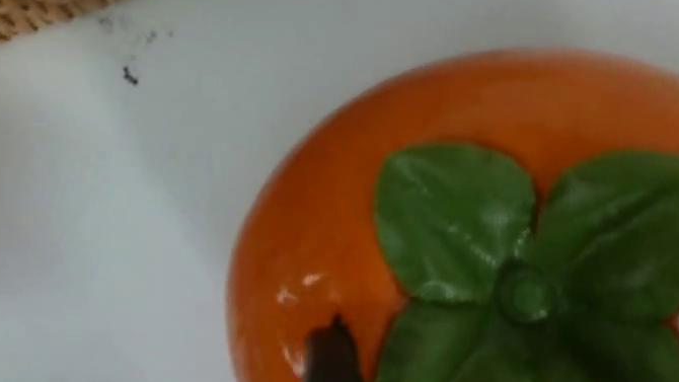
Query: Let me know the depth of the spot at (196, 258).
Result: 18.2 cm
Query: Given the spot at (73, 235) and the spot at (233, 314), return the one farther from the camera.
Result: the spot at (73, 235)
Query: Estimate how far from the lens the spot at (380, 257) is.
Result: 12.7 cm
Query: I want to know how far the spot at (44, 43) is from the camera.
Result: 18.6 cm
